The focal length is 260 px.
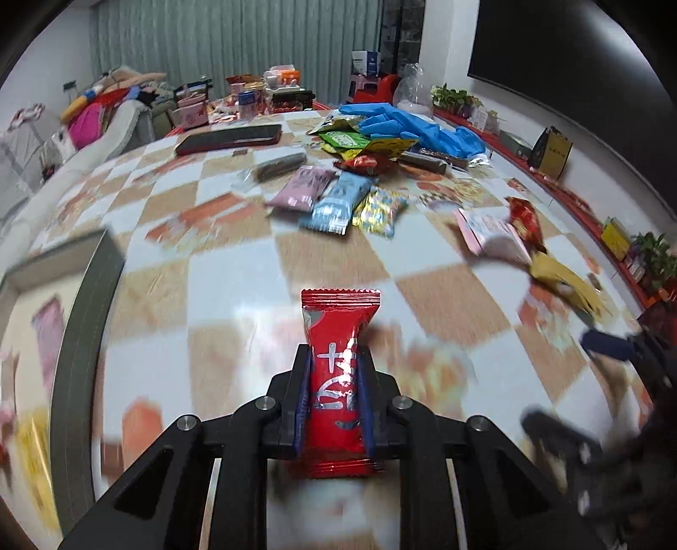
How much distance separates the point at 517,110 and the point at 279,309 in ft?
7.090

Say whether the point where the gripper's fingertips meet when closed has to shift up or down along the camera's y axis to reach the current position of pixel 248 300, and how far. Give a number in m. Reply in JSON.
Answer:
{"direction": "up", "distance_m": 0.028}

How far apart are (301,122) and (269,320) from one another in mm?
376

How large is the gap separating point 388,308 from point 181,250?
0.506ft

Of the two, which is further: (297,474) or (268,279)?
(268,279)

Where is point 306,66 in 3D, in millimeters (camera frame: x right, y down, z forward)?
(-295, -2525, 2129)

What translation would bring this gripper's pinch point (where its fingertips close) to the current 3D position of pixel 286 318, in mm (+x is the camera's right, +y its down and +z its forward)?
(-25, -18, 11)

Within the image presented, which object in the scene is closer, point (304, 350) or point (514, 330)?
point (304, 350)

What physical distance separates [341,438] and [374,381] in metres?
0.026

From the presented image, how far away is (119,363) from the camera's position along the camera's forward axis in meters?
0.113

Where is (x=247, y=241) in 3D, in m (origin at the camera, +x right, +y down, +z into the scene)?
(-0.062, -0.035, 0.180)

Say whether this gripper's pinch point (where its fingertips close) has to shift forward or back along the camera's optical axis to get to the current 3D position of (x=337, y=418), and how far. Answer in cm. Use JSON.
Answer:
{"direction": "back", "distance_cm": 3.9}

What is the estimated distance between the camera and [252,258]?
0.555 feet

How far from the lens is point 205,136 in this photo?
0.319 meters

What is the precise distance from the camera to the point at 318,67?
7.117 feet

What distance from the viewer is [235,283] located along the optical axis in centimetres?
15.6

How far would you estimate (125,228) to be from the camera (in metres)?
0.191

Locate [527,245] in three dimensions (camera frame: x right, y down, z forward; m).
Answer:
(0.190, -0.042, 0.199)

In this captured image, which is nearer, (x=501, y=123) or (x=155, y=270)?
(x=155, y=270)

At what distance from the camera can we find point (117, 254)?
0.495ft

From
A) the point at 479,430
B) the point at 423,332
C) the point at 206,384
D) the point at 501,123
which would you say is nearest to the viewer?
the point at 479,430

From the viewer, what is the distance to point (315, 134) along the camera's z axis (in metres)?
0.339

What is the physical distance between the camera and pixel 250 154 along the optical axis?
0.286 metres

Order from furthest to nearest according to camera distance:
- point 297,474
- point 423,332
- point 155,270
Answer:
1. point 155,270
2. point 423,332
3. point 297,474

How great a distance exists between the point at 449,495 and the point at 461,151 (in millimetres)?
380

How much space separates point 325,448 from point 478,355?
101 mm

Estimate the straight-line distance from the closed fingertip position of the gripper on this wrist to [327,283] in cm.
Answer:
4.7
